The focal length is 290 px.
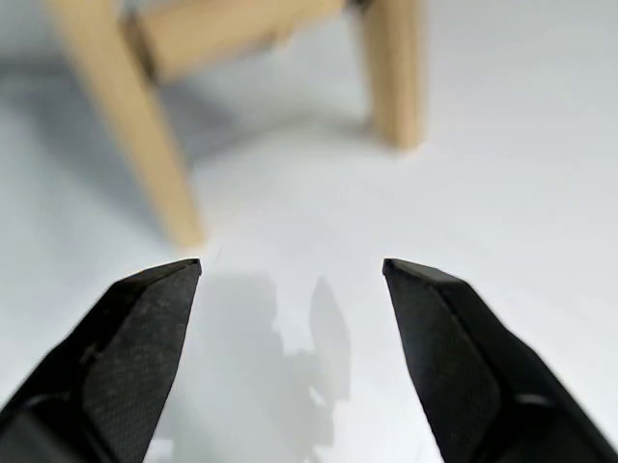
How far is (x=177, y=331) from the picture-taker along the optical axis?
87 mm

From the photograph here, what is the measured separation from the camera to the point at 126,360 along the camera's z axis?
0.061 m

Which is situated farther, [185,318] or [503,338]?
[185,318]

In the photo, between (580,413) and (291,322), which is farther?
(291,322)

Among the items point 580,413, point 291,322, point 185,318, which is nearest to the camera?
point 580,413

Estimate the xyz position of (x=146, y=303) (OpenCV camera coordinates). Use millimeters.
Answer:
(-36, 13, 68)

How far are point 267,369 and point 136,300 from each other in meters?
0.099

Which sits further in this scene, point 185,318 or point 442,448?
point 185,318

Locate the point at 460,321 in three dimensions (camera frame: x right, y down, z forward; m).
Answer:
(0.032, 0.015, 0.061)

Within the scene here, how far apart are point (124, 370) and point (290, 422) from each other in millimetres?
99

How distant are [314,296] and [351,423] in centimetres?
6.3

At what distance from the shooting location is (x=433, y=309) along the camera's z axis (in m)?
0.069

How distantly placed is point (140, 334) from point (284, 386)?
0.096 metres

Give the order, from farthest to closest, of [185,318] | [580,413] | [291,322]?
1. [291,322]
2. [185,318]
3. [580,413]

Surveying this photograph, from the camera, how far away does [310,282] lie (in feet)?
0.553

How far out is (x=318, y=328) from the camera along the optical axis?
156 mm

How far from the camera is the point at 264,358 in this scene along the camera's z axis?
5.92 inches

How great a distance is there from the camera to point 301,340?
153mm

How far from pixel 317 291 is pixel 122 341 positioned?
115mm

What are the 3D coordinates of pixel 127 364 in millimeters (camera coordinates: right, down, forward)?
(-37, 24, 62)

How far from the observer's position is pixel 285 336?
155 millimetres

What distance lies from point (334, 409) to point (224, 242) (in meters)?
0.113

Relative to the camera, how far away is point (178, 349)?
0.287ft
